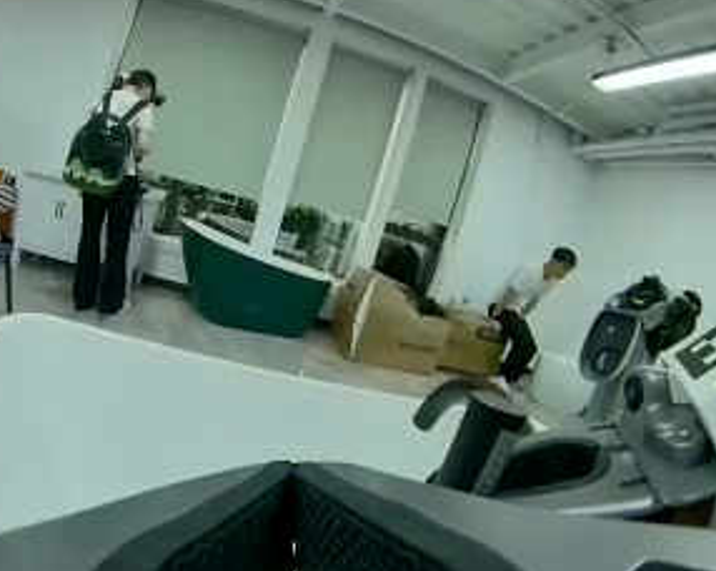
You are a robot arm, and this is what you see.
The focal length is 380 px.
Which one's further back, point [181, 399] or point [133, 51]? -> point [133, 51]
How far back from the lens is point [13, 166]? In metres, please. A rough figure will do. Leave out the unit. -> 2.3
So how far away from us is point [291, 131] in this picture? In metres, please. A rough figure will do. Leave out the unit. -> 3.1
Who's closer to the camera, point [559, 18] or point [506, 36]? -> point [559, 18]
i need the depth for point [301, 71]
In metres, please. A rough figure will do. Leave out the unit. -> 3.0
